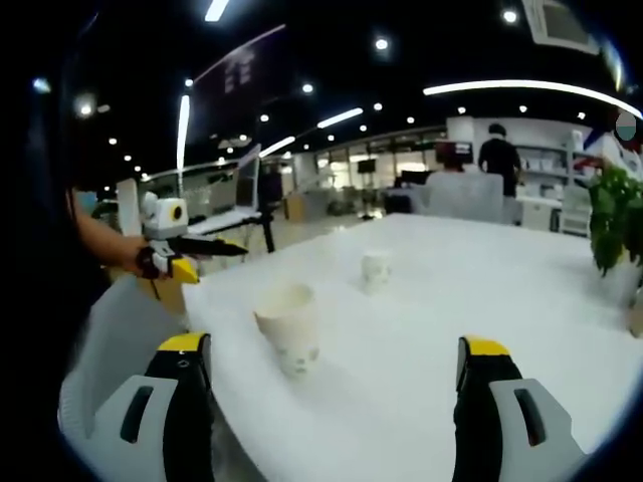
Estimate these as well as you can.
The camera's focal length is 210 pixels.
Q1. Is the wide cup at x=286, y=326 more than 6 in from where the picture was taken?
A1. Yes.

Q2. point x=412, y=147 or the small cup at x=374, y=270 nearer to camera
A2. small cup at x=374, y=270

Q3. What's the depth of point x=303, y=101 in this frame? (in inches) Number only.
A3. 145.4

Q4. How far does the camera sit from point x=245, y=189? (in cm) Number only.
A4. 78.0

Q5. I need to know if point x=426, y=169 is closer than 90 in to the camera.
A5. No.

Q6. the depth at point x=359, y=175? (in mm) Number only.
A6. 5430

